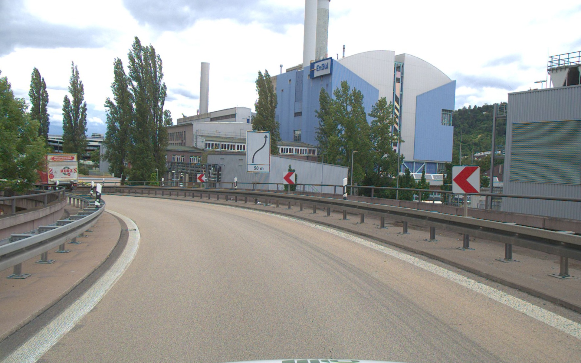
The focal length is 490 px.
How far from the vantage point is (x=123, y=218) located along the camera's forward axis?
64.0 feet

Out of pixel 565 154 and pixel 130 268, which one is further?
pixel 565 154

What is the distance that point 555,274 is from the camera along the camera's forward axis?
6974mm

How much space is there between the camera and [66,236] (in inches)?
340

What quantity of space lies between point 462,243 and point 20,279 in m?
8.11

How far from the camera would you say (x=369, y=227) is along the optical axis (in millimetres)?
13333

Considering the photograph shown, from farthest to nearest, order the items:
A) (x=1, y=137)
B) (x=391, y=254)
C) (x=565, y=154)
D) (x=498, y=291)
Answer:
(x=565, y=154)
(x=1, y=137)
(x=391, y=254)
(x=498, y=291)

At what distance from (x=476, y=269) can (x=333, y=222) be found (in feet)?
25.2

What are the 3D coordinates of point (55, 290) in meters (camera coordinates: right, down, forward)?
(-3.30, 1.46, 6.72)

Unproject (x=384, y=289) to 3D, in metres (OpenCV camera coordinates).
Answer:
(1.21, 1.43, 6.63)

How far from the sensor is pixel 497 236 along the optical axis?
7946 mm

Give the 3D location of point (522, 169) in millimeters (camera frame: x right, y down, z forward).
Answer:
(20374, -802, 43887)

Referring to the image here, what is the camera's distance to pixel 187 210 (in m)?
23.4

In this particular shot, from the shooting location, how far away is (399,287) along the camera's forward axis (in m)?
6.73

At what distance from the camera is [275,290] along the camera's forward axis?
6769 mm

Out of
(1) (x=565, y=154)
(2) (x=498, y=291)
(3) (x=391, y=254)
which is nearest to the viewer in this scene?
(2) (x=498, y=291)

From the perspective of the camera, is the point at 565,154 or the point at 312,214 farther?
the point at 565,154

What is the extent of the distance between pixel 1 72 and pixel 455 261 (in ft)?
58.1

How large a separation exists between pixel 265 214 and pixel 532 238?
13045 mm

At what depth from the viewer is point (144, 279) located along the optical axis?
7.73m

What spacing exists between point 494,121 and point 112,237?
4779cm

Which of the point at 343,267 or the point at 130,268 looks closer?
the point at 343,267

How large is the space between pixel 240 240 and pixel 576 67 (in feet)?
130
